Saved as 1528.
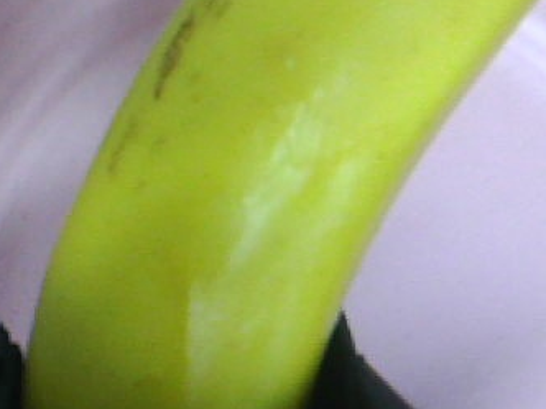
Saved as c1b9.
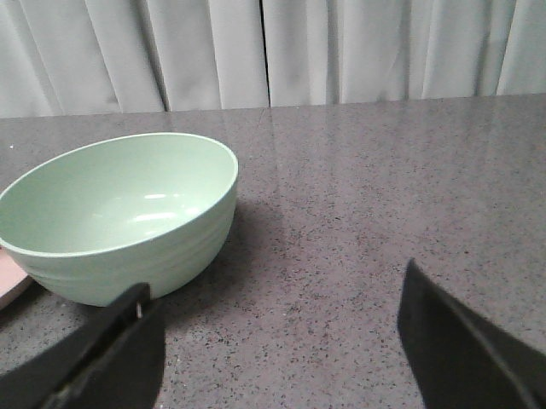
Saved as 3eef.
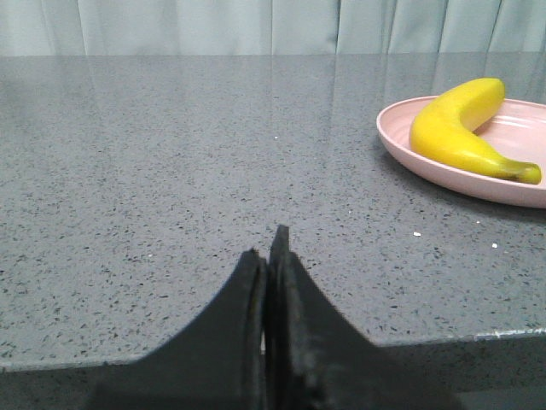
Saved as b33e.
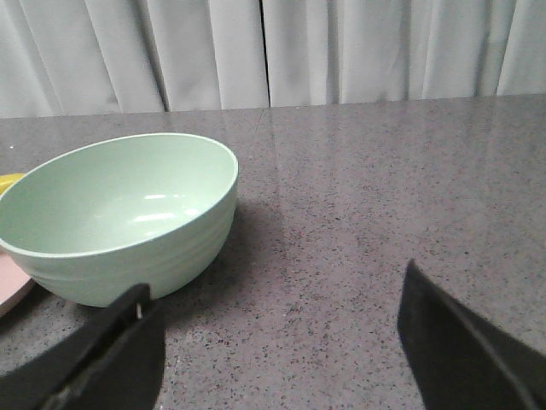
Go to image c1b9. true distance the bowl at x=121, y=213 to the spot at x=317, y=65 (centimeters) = 44.5
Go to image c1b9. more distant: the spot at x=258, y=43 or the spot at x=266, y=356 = spot at x=258, y=43
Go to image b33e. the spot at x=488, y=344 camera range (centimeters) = 7.8
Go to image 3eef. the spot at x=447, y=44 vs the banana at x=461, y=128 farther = spot at x=447, y=44
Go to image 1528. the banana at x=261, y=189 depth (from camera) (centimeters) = 9.4
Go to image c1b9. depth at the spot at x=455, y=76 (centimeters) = 70.7
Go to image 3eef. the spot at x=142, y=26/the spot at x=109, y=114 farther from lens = spot at x=142, y=26
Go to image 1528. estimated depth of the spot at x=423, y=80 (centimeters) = 10.1
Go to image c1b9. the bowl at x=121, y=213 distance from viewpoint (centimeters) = 44.1
